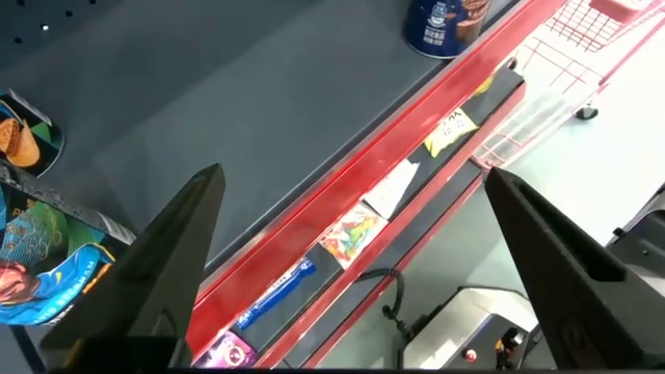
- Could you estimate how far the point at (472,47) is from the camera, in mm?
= 296
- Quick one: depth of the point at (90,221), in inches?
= 6.6
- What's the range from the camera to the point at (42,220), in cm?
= 13.8
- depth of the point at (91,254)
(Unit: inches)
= 6.5
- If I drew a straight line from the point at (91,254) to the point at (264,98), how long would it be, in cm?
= 17.1
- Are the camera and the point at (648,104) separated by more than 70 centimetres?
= yes
